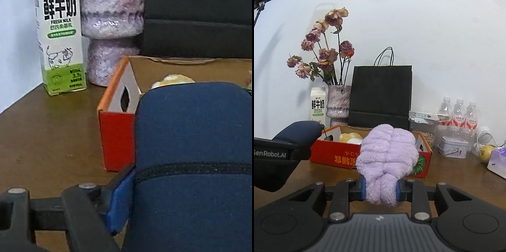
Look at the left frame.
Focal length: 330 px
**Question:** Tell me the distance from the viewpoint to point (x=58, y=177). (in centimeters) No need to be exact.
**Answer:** About 36 centimetres.

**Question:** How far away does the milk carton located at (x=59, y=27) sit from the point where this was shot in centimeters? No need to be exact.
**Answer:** About 54 centimetres.

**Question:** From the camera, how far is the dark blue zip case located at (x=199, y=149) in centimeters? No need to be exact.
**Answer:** About 14 centimetres.

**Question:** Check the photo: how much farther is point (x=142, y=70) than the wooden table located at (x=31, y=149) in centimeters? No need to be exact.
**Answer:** About 12 centimetres.

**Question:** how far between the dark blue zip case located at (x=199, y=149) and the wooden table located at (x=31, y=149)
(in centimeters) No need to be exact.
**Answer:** About 32 centimetres.

